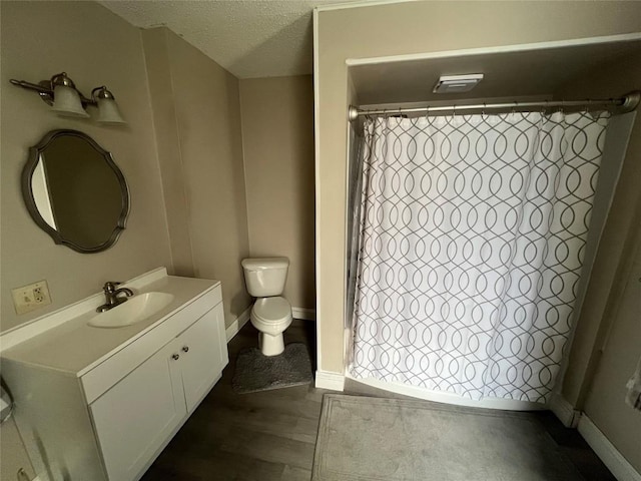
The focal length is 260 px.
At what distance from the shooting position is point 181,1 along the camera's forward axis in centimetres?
135

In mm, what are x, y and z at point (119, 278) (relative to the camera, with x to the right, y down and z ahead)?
(-1173, 219, 1509)

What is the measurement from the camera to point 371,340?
1743 millimetres

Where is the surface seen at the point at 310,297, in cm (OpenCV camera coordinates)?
(-10, 60, 272)

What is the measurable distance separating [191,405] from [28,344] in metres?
0.85

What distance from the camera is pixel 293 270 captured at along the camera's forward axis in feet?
8.81

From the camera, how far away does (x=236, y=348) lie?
227cm

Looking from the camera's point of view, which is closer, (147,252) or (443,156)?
(443,156)

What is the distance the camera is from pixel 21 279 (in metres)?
1.09

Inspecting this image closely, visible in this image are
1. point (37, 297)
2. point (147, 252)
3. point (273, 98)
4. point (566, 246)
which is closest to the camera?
point (37, 297)

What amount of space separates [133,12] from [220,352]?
2119mm

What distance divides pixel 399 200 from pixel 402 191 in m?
0.05

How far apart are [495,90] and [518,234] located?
1.13 metres

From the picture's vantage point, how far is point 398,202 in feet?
4.84

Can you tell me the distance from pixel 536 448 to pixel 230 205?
263 cm

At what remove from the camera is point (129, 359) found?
112 centimetres

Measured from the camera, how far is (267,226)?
2621 millimetres

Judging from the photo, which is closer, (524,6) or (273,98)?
(524,6)

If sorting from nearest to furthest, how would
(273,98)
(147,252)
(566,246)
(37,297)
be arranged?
1. (37,297)
2. (566,246)
3. (147,252)
4. (273,98)

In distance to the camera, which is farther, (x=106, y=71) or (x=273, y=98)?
(x=273, y=98)

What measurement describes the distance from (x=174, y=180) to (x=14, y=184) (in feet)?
2.51

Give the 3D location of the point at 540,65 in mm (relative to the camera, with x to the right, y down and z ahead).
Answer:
(1202, -955, 1411)

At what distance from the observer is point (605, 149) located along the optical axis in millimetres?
1344
